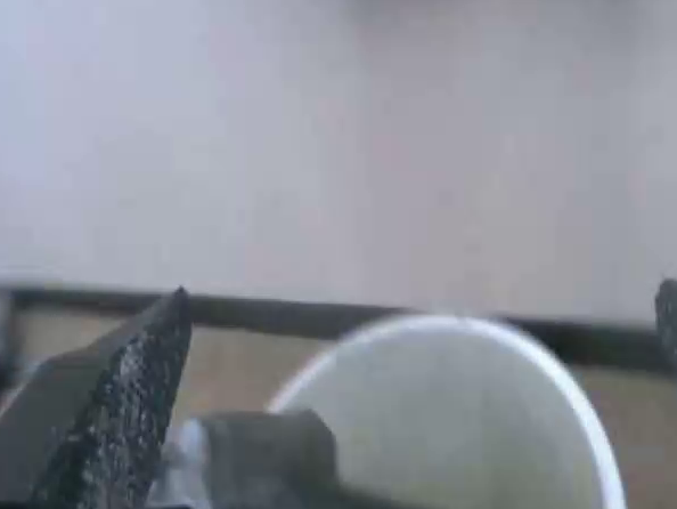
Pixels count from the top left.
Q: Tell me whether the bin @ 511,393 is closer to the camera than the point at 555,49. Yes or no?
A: Yes
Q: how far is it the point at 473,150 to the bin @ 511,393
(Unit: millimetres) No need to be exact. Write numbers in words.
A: Two hundred thirty-five millimetres
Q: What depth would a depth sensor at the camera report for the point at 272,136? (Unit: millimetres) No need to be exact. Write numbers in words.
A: Six hundred eighty-six millimetres
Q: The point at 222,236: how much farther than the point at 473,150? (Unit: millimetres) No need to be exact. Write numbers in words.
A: Two hundred sixty-six millimetres
